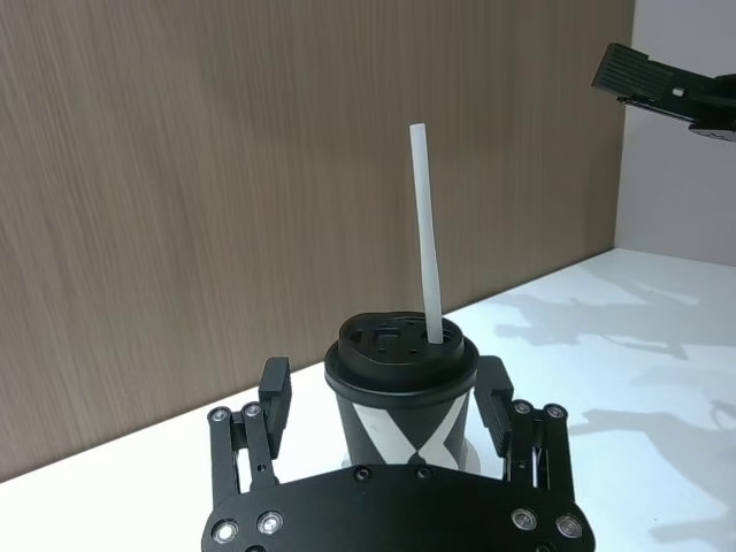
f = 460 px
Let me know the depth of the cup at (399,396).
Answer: 225 millimetres.
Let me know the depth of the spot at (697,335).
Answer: 470 millimetres.
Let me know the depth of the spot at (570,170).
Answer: 651 millimetres.
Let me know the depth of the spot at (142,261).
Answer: 340 millimetres.
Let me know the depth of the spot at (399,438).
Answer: 236 millimetres.
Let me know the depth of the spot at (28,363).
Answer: 314 millimetres.
